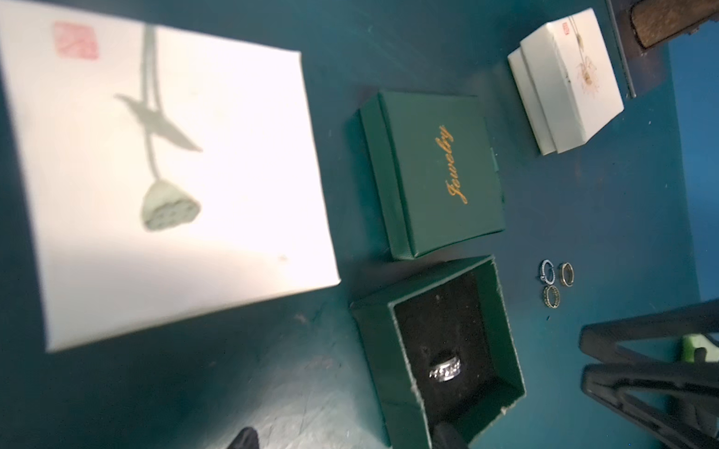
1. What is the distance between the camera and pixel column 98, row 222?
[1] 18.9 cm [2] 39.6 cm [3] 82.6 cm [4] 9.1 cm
4
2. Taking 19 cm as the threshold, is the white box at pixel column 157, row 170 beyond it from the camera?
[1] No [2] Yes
1
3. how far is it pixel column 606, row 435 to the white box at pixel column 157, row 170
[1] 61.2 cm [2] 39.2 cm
2
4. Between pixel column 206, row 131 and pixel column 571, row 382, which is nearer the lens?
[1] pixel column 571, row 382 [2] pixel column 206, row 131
2
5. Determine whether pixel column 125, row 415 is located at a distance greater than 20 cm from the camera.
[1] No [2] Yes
1
